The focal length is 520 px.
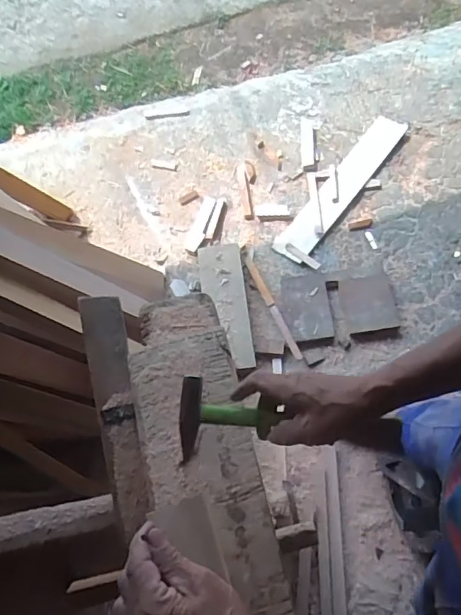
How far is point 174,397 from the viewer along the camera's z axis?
0.684m

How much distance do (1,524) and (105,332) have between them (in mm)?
307

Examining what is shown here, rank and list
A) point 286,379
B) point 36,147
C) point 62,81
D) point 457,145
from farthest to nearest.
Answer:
point 62,81
point 36,147
point 457,145
point 286,379

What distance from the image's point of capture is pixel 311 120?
1.688 m

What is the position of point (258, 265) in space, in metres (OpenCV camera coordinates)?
(0.085, -0.120, 1.511)

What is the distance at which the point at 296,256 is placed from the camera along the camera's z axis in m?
1.503

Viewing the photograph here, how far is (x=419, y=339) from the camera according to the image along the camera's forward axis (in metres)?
1.371

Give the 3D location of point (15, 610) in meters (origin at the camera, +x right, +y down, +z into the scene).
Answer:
(-0.480, 0.689, 1.232)

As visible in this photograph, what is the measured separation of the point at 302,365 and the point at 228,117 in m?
0.893

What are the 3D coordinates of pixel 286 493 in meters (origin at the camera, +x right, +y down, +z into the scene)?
(0.139, 0.454, 1.241)

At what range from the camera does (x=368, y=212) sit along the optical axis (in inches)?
61.22

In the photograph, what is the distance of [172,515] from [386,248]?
119.3 cm

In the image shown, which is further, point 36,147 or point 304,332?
point 36,147

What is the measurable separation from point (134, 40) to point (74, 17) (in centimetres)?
27.9

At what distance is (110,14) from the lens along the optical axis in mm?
2133

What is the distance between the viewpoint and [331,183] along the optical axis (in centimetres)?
158.4

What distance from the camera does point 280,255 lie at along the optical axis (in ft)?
4.979

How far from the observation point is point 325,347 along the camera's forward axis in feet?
4.553

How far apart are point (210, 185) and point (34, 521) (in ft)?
3.750

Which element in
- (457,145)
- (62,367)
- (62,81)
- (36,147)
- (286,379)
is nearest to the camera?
(286,379)

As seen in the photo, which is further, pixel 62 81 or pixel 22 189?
pixel 62 81

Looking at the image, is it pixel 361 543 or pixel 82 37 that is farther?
pixel 82 37

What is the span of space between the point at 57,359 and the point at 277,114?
43.62 inches
